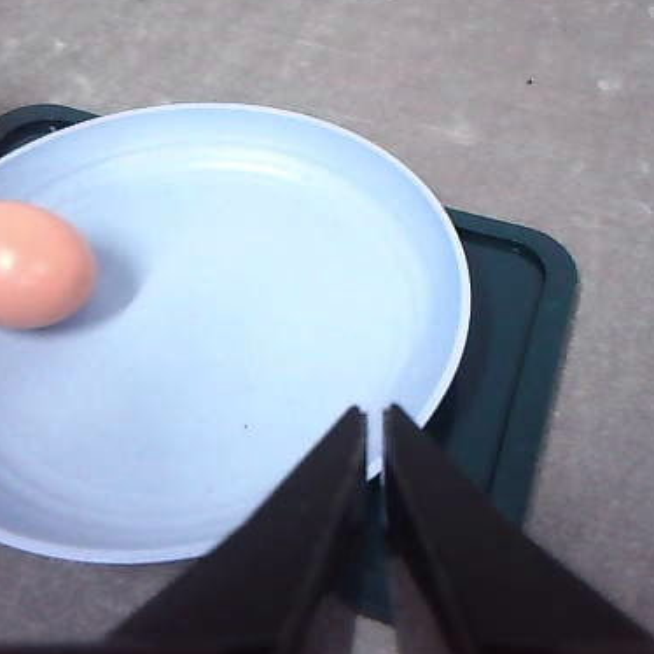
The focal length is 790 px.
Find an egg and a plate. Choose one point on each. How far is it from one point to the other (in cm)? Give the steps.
Egg: pixel (13, 263), depth ≈ 25.9 cm
Plate: pixel (284, 280), depth ≈ 30.3 cm
Difference across the image ≈ 8.4 cm
Depth difference = 30.3 - 25.9 = 4.4 cm
Distance = √(difference across the image² + depth difference²) = √(8.4² + 4.4²) = 9.5 cm
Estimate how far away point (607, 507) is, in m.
0.254
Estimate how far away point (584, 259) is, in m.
0.327
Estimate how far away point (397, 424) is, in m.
0.115
